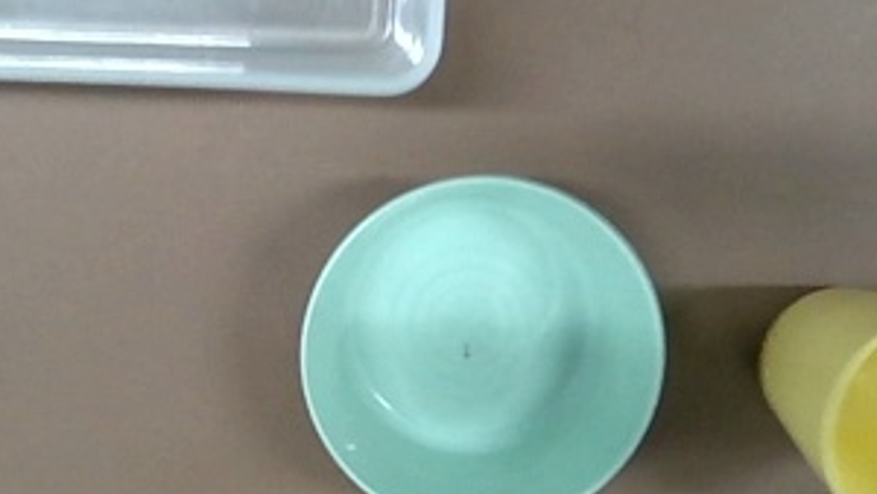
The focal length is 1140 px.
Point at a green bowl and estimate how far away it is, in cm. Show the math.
Position in the image: (483, 355)
Endpoints: (355, 480), (609, 226)
Apparent span = sqrt((609 - 355)**2 + (480 - 226)**2) = 359 px
Actual span ~ 12.2 cm
Depth = focal length * actual span / apparent span = 1140 * 12.2 / 359 = 38.7 cm
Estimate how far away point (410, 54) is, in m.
0.334
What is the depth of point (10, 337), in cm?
41.5
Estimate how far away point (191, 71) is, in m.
0.344
